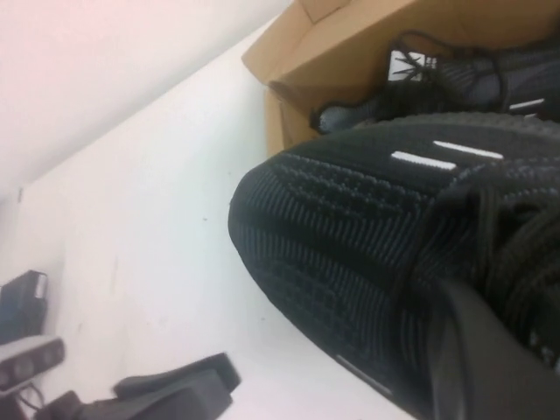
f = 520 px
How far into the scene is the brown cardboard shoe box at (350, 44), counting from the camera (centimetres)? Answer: approximately 49.6 cm
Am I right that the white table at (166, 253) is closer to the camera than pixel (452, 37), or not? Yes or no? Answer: no
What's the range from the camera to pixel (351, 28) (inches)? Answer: approximately 20.0 in
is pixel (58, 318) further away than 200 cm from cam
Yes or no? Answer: no
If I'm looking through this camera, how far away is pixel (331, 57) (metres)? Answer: approximately 0.511 m
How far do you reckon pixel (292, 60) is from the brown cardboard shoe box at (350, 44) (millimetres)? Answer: approximately 70 mm
